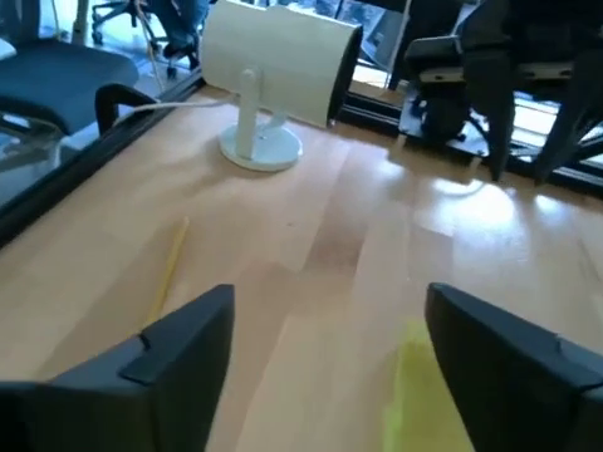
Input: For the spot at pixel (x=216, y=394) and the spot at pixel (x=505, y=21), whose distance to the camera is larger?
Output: The spot at pixel (x=505, y=21) is the farther one.
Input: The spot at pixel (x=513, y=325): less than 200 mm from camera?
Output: yep
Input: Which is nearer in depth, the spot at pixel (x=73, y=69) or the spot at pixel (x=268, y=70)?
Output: Pretty sure it's the spot at pixel (x=268, y=70).
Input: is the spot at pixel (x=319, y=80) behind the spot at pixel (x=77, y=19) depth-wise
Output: nope
